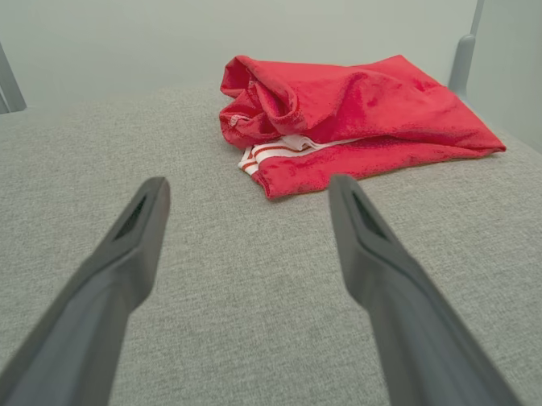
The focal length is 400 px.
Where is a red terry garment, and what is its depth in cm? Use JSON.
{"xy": [321, 120], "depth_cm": 28.4}
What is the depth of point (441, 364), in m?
0.061
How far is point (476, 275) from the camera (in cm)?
22.3
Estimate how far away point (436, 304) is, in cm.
7.0
